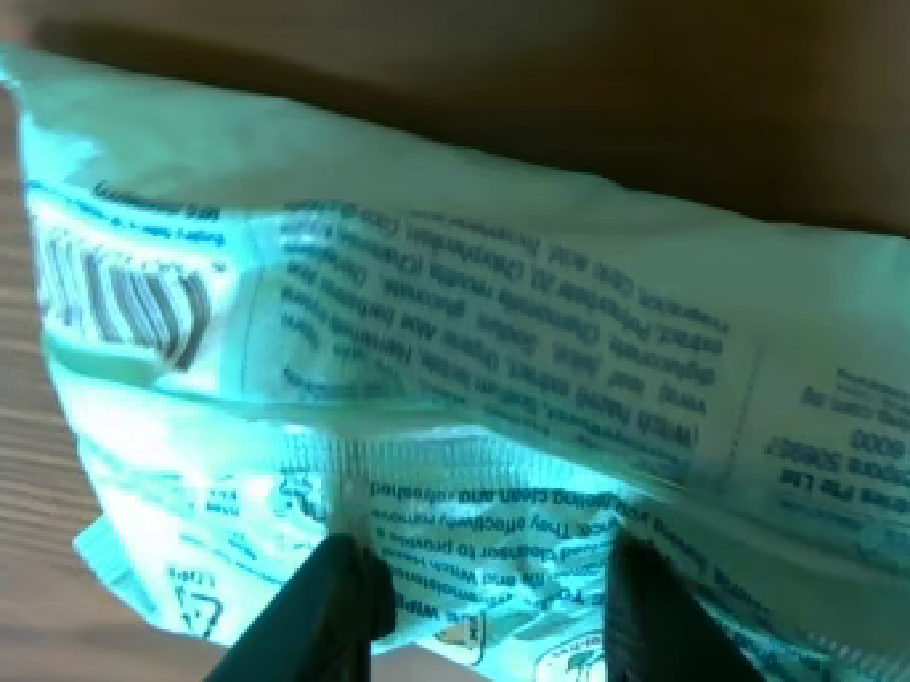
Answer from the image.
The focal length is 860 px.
(1) I want to know the distance between the gripper fingertips and the green packet at column 473, row 356. Answer in a sentence.
Solution: The Euclidean distance from the gripper fingertips to the green packet at column 473, row 356 is 26 millimeters.
